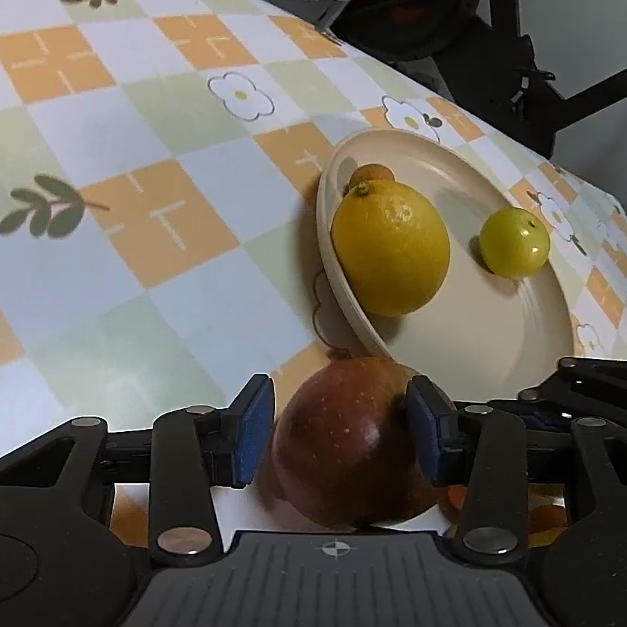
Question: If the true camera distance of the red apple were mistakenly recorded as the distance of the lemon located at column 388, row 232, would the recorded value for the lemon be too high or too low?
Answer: too low

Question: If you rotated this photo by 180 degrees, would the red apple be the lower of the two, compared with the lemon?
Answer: no

